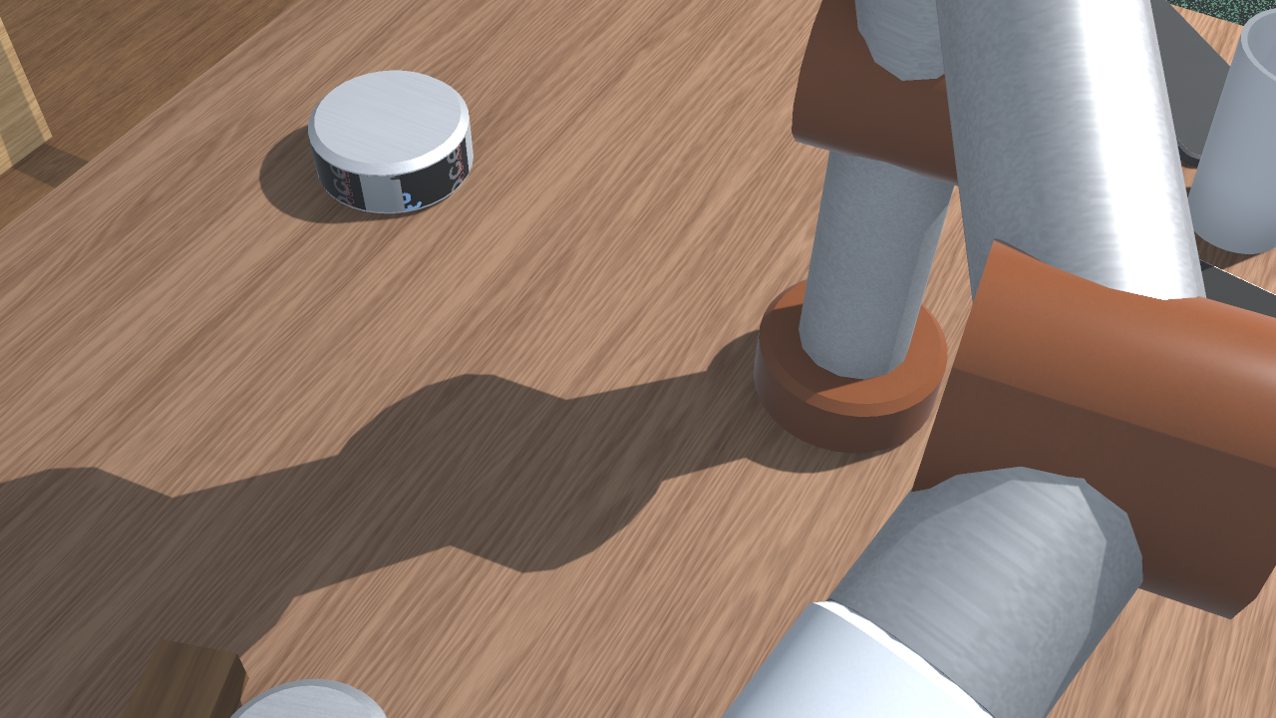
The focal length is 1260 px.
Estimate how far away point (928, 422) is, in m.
0.586
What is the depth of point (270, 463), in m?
0.564
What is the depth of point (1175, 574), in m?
0.259
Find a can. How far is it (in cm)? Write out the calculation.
Position in the image: (391, 142)
Opposite edges: (313, 156), (470, 127)
Span in the image = sqrt((470 - 313)^2 + (156 - 127)^2) = 160 px
Physical span: about 8.2 cm
Distance from the camera = focal length * physical span / span in the image = 1260 * 8.2 / 160 = 64.6 cm
